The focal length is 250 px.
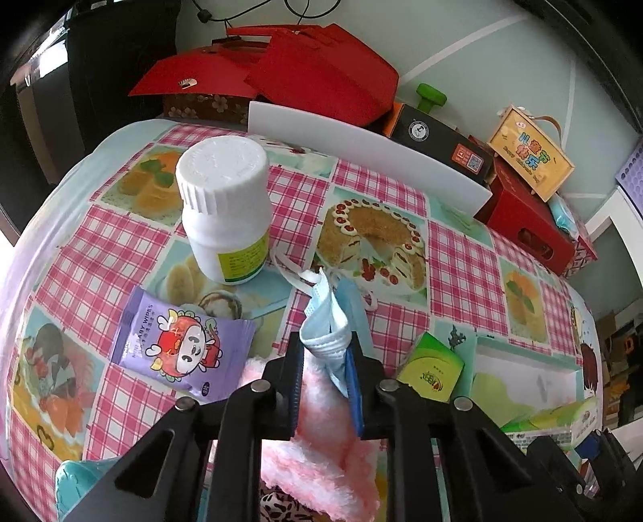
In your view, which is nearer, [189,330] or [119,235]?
[189,330]

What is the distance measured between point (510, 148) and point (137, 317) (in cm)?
69.3

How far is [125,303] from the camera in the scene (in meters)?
0.150

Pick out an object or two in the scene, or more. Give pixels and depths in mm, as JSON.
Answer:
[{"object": "white pill bottle", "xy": [225, 205], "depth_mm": 109}, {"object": "checked tablecloth", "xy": [462, 257], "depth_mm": 259}, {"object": "purple baby wipes pack", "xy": [181, 349], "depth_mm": 129}, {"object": "blue face mask", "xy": [330, 321], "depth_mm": 122}, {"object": "pink fluffy cloth", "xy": [322, 442], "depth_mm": 101}]

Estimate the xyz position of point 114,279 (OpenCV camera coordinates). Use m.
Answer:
(-0.174, 0.003, 0.154)

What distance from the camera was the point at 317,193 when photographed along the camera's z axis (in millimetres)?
249

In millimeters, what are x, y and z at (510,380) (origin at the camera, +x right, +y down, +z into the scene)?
(204, 112, 188)

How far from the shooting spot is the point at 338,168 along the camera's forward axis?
0.277m

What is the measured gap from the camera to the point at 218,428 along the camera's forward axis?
6.4 cm

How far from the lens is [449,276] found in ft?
0.787

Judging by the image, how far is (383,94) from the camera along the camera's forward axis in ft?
0.926

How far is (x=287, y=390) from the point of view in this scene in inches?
3.10

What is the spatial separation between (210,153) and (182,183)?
0.023 m

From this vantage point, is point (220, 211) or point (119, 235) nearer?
point (220, 211)

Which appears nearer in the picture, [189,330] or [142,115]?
[189,330]

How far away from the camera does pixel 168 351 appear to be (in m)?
0.128

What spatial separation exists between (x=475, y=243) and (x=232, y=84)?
437 mm

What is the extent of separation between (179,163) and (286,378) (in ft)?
0.377
